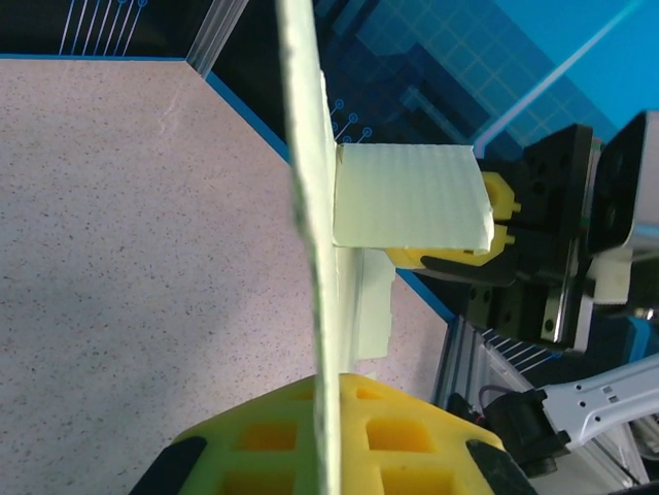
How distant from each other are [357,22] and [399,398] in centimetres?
72.7

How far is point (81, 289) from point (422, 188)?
1.160ft

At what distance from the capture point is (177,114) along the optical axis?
2.067 ft

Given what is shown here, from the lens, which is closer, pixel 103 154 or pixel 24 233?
pixel 24 233

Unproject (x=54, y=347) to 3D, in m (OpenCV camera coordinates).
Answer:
(-0.225, 0.082, 0.324)

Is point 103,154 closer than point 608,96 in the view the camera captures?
Yes

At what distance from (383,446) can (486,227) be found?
3.08 inches

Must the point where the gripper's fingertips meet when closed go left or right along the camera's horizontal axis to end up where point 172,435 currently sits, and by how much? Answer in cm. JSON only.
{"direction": "left", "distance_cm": 13.5}

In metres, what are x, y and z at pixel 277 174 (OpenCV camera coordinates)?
(-0.091, -0.127, 0.706)

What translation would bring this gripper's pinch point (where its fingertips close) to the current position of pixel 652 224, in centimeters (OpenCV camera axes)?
(9.1, -4.1, 2.0)

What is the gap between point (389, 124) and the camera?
0.72 metres

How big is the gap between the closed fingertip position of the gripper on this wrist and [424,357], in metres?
0.59

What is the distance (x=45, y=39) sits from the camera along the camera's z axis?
1.740ft

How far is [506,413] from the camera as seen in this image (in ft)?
1.55

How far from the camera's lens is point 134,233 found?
44.3cm

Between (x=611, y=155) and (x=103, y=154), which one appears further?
(x=103, y=154)

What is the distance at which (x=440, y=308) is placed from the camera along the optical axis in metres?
0.79

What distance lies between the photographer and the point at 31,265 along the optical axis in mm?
353

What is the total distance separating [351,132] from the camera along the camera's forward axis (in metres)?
0.75

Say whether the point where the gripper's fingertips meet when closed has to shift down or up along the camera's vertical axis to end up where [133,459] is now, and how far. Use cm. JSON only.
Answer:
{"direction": "down", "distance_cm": 13.2}

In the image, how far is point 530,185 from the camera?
17.6 centimetres

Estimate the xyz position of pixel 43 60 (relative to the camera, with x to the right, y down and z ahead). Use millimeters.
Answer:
(-374, -244, 520)

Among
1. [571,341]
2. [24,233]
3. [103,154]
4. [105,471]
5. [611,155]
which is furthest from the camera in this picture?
[103,154]

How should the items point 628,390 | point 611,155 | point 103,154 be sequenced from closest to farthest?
1. point 611,155
2. point 628,390
3. point 103,154

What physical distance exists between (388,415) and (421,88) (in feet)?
2.27

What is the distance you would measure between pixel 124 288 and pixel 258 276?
0.17 metres

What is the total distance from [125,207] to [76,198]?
4.9 cm
